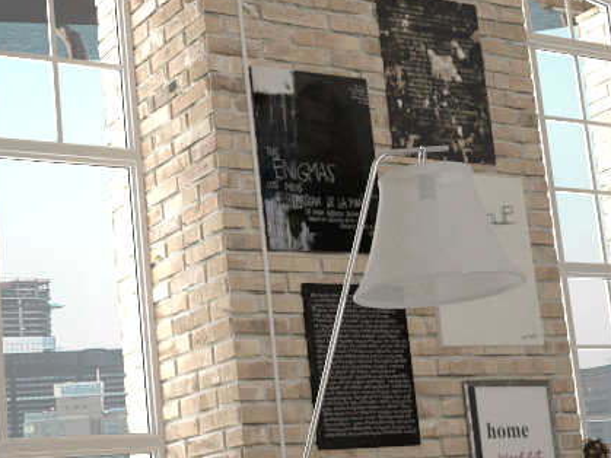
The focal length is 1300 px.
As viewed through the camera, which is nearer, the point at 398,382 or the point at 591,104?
the point at 398,382

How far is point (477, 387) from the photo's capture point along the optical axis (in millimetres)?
5664

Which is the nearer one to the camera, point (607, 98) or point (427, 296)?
point (427, 296)

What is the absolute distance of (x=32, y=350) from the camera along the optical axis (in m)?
5.32

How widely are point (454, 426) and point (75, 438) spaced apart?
1604mm

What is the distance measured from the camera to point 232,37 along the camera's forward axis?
213 inches

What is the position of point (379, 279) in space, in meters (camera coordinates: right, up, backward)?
(0.19, -0.13, -3.30)

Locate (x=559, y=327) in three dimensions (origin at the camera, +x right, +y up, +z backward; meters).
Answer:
(1.16, -0.46, -6.02)

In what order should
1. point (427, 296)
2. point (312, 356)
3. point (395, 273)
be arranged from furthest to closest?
point (312, 356), point (427, 296), point (395, 273)

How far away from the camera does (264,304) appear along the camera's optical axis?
17.0 feet

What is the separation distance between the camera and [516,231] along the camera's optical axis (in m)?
5.99

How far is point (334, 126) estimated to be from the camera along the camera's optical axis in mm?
5568

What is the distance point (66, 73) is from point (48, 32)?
19 centimetres

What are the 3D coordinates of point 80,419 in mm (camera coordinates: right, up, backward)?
(-940, -796, -5356)

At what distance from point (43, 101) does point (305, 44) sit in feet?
3.81

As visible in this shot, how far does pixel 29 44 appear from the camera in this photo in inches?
223

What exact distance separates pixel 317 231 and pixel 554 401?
4.67ft

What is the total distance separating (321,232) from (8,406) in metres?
1.47

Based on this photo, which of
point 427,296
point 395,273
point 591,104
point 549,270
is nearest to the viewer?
point 395,273

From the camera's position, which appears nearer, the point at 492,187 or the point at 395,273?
the point at 395,273

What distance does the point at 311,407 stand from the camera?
5170mm

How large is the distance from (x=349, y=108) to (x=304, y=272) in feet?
2.56

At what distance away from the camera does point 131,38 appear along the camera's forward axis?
5.92 meters
